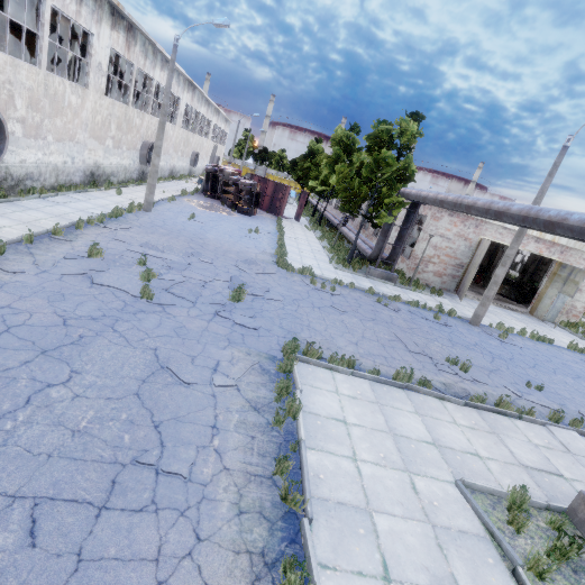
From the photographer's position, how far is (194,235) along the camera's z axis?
18.4 metres

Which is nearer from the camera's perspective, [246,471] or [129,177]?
[246,471]

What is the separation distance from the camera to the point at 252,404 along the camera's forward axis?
701 cm

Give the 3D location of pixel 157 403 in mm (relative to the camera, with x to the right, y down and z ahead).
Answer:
(-2383, 1956, 6195)

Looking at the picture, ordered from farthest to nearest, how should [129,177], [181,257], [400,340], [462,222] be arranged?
1. [129,177]
2. [462,222]
3. [181,257]
4. [400,340]

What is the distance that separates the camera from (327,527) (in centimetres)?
505

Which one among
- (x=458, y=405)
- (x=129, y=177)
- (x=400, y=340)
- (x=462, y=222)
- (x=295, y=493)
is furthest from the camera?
(x=129, y=177)

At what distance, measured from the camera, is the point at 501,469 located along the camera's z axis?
765 centimetres

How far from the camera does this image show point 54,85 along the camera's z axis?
16065 millimetres

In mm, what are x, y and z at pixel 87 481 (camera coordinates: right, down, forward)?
(-2656, 2432, 4485)

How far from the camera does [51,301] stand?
817 centimetres

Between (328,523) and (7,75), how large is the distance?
18289 mm

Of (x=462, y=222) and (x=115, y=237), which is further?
(x=462, y=222)

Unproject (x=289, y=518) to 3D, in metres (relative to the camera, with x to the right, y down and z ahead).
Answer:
(-0.06, 3.12, 4.98)

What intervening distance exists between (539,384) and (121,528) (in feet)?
46.0

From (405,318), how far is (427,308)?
3.37 meters

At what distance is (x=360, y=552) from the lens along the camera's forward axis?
4858mm

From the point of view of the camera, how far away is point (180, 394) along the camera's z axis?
660 centimetres

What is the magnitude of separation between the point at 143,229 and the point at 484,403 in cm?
1499

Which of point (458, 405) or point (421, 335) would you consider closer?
point (458, 405)

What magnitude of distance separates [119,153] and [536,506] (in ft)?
92.0

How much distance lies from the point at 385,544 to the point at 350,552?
2.00 feet

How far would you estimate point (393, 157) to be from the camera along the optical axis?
66.4 ft
